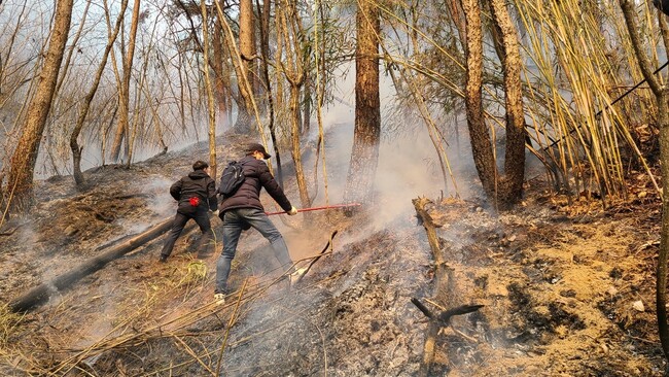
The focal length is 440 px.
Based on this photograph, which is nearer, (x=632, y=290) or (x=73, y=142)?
(x=632, y=290)

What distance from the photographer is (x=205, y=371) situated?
12.0 feet

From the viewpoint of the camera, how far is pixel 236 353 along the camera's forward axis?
3.82m

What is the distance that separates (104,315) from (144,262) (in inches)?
55.1

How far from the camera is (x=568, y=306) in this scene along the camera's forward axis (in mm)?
3049

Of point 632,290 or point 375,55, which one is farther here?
point 375,55

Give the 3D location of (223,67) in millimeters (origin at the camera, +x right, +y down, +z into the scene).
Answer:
(-3992, -4363, 16000)

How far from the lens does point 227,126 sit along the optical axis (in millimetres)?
15031

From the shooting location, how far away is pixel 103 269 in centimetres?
642

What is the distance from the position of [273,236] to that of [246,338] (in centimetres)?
145

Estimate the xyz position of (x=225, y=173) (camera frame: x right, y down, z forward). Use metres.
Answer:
(-1.31, -0.18, 5.35)

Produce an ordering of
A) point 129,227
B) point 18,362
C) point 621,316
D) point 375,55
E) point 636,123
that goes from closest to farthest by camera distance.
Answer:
1. point 621,316
2. point 18,362
3. point 636,123
4. point 375,55
5. point 129,227

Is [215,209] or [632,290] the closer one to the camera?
[632,290]

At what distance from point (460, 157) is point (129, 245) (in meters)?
6.09

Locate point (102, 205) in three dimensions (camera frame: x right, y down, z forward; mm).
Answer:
(-4277, 313, 8172)

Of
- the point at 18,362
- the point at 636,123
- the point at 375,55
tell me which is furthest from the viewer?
the point at 375,55

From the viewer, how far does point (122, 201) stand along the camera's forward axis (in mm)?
8453

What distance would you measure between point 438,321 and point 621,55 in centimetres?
416

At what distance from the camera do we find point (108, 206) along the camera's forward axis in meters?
8.18

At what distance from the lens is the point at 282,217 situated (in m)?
6.87

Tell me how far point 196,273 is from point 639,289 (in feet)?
15.8

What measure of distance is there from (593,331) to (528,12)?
2919mm

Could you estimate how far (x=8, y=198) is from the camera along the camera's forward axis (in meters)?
7.18
